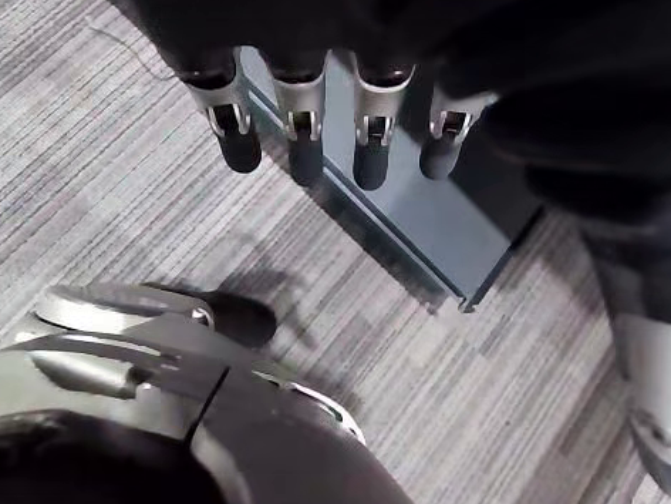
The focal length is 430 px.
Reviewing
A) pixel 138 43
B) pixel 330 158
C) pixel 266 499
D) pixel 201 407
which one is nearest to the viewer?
pixel 266 499

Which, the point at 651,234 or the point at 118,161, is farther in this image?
the point at 118,161

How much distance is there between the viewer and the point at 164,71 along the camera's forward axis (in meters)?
0.606

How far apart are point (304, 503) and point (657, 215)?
11.2 cm

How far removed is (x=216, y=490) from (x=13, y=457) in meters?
0.062

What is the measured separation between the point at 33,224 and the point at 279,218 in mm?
294

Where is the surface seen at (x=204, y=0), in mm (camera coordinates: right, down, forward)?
(-21, -41, 76)

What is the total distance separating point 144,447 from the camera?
147 mm

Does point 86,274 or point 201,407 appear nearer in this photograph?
point 201,407

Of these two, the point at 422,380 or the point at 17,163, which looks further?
the point at 422,380

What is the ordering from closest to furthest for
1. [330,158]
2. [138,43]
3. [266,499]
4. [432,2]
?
[432,2], [266,499], [330,158], [138,43]

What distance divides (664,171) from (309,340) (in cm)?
58.1

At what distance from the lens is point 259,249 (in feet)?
2.013

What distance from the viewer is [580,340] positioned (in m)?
0.753

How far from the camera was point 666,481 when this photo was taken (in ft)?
0.385

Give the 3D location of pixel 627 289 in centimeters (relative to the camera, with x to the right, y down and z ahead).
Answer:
(5.6, 0.7, 8.0)

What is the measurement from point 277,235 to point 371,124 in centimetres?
48.5

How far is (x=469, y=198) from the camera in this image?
0.546 metres

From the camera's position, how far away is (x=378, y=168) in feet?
0.547

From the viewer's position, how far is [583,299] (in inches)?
30.15

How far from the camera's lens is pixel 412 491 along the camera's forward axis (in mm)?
632

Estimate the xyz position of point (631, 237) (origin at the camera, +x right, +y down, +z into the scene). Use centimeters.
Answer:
(4.9, -0.2, 7.0)

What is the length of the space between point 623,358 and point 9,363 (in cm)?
23.0
